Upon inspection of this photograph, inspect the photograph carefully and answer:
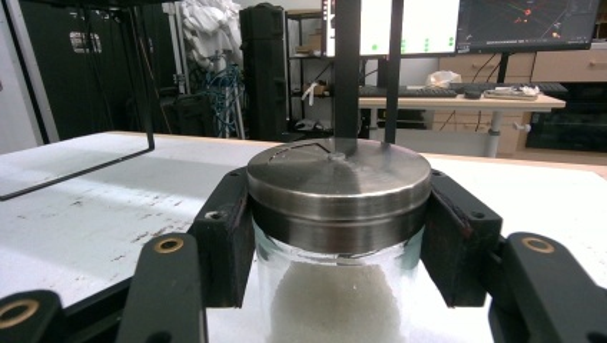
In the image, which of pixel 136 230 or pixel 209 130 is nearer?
pixel 136 230

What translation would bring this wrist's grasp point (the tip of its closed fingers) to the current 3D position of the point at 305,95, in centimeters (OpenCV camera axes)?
(1.3, -73.1, 287.0)

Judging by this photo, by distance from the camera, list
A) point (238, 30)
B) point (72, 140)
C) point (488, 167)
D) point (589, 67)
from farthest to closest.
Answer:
point (238, 30), point (589, 67), point (72, 140), point (488, 167)

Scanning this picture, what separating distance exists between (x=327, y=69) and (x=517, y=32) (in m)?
2.058

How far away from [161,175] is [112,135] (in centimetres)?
30.5

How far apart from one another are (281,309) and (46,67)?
2.091 metres

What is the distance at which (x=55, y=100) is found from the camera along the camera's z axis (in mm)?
1650

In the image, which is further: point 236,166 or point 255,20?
point 255,20

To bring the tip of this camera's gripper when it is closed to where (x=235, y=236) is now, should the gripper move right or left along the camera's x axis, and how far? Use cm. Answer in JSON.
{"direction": "left", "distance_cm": 2.4}

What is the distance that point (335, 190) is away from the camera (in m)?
0.072

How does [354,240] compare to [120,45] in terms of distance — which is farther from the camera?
[120,45]

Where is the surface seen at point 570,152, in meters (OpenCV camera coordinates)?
(1.917, -0.131, 2.215)

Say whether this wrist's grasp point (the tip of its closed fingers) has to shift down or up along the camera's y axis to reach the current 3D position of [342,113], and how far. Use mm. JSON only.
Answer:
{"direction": "up", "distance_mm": 34}

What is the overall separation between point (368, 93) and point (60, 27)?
1.644m

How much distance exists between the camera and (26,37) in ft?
4.977

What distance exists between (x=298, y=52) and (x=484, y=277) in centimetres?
319.6

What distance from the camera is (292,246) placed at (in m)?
0.076

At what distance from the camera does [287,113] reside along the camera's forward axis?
274.7 cm

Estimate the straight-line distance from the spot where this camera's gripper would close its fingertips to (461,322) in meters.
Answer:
0.110

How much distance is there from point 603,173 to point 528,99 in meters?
0.899

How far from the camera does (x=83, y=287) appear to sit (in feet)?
0.617

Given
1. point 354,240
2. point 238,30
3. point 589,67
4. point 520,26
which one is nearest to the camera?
point 354,240

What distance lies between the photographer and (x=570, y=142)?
2303mm

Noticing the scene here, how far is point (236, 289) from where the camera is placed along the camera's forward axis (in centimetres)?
7.5

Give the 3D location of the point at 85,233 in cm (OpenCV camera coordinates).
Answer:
(-17.6, 5.1, 25.0)

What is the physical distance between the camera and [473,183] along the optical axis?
322 mm

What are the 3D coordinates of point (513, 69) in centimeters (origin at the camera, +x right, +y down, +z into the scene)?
(134.0, -64.7, 197.0)
